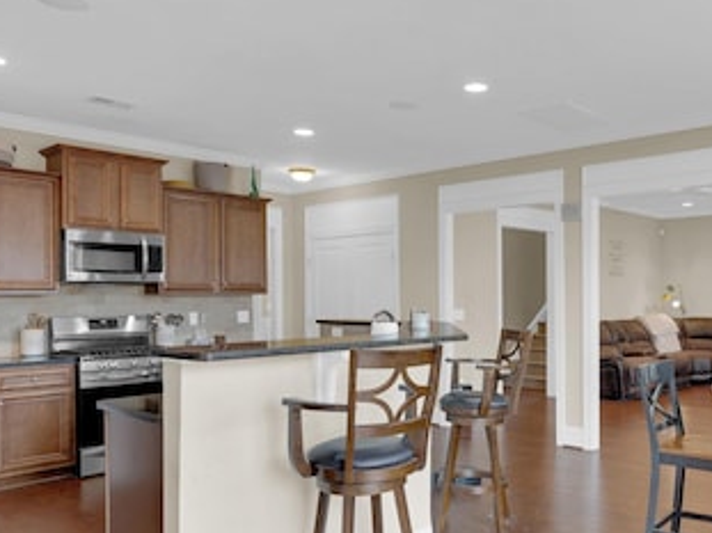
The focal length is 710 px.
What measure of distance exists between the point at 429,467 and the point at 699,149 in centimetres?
334

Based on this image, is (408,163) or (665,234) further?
(665,234)

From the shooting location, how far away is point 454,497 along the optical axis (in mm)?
4326

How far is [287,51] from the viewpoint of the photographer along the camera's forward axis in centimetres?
399

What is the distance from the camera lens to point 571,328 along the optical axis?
18.9ft

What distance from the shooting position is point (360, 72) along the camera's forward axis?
13.9 ft

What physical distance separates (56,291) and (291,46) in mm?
3039

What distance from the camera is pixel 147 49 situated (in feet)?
13.4

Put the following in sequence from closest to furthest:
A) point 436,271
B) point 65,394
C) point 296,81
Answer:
point 296,81 → point 65,394 → point 436,271

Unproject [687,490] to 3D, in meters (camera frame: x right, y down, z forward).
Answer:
(2.15, 1.46, 4.23)

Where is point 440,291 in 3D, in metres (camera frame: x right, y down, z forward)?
(0.84, 0.25, 6.78)

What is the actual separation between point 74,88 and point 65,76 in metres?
0.25

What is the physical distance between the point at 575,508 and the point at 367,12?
294 cm

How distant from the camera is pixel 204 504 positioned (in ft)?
8.33

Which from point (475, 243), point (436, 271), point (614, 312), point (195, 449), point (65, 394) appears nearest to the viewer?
point (195, 449)

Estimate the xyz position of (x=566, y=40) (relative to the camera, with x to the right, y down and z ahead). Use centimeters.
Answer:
(109, -116, 357)

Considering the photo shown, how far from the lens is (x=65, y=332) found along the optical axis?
230 inches

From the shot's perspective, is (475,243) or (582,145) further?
(475,243)

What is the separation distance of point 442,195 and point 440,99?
2.16m

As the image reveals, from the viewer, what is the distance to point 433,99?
186 inches

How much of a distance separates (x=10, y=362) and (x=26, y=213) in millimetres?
1056

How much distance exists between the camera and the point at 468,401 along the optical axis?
12.3ft

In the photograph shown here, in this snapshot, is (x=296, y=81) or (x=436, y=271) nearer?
(x=296, y=81)
